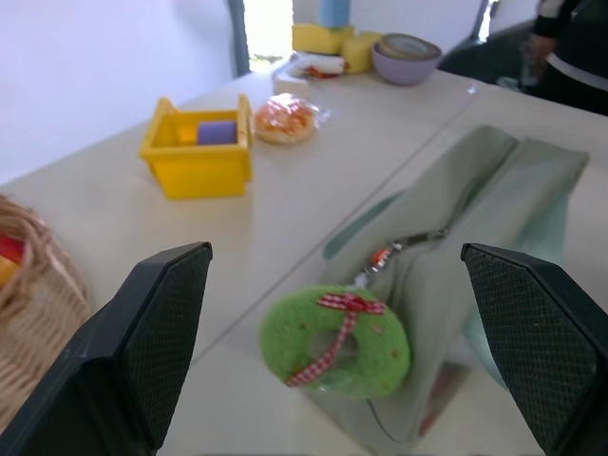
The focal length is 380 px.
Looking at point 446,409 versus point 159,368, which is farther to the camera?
point 446,409

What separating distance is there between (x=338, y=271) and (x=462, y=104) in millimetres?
614

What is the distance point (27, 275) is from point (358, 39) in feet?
2.379

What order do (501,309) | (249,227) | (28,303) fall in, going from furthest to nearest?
1. (249,227)
2. (28,303)
3. (501,309)

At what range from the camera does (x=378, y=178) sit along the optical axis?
1.666ft

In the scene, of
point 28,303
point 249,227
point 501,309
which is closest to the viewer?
point 501,309

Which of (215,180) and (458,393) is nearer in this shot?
(458,393)

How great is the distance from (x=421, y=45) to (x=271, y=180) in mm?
470

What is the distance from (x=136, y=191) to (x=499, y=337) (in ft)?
1.576

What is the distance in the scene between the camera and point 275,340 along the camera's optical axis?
7.15 inches

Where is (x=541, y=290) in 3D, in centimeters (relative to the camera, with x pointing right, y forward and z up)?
(4.5, 7.0, -1.2)

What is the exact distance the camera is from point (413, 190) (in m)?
0.248

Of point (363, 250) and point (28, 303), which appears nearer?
point (363, 250)

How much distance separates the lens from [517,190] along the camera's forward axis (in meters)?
0.245

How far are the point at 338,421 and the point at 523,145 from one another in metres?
0.254

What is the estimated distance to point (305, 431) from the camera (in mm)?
277

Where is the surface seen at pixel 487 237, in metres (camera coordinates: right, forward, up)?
(0.106, 0.215, -0.004)

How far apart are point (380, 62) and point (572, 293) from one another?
28.40 inches

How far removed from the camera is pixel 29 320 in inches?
10.16

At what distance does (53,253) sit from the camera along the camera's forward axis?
296 millimetres

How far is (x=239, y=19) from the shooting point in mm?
945

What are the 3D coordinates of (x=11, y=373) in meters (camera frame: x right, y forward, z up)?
(-0.199, 0.252, -0.098)

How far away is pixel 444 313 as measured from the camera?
0.177 metres
